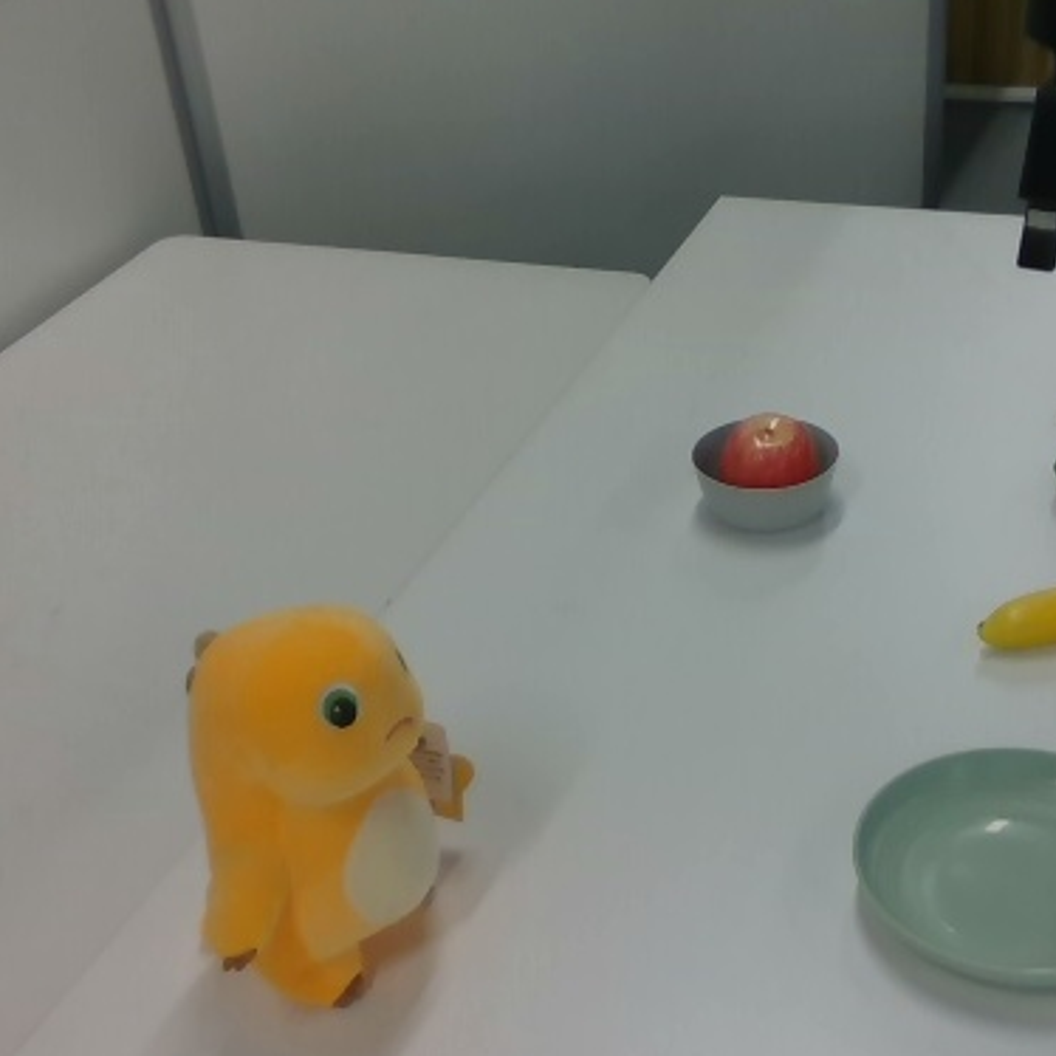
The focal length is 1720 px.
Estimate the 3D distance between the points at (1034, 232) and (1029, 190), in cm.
3.3
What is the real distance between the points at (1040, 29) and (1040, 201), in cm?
9.1
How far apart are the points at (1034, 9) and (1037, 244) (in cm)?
12.3
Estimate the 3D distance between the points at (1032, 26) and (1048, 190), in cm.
9.0
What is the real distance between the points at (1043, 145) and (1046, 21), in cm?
6.8
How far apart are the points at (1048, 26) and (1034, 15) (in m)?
0.013
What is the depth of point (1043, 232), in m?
0.952
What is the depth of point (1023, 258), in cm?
96.5
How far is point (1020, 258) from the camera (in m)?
0.972
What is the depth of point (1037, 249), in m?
0.960
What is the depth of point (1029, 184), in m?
0.924
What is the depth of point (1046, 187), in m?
0.924
